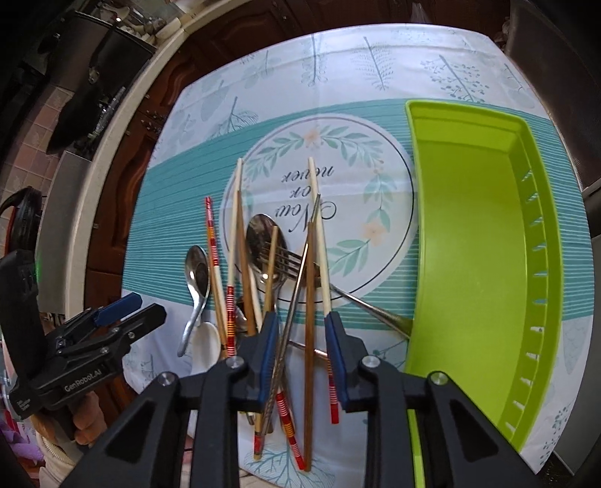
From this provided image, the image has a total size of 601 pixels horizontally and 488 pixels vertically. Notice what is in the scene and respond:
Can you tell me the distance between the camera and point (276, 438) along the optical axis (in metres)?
0.175

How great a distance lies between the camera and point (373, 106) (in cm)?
19.7

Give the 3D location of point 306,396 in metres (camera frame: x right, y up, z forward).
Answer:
(0.004, -0.115, 0.167)

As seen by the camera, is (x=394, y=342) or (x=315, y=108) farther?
(x=315, y=108)

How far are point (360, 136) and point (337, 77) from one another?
115 mm

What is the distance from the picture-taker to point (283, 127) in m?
0.234

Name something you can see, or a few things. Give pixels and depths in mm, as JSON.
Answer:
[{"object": "empty green tray", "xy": [473, 263], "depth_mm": 140}, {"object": "fork", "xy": [297, 263], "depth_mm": 192}]

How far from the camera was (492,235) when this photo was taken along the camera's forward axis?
136 millimetres

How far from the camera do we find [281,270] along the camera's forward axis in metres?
0.191

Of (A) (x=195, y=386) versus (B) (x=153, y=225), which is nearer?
(A) (x=195, y=386)

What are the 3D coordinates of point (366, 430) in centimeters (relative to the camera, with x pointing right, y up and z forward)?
(5.4, -14.5, 14.9)

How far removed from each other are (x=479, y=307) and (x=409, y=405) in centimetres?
11.8

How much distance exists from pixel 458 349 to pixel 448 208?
0.363ft

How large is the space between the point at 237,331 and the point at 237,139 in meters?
0.230

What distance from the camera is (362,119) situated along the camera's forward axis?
0.199 meters

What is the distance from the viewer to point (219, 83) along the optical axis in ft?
1.054

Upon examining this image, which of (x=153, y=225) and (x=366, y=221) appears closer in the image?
(x=366, y=221)

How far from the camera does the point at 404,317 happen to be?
15.7 centimetres
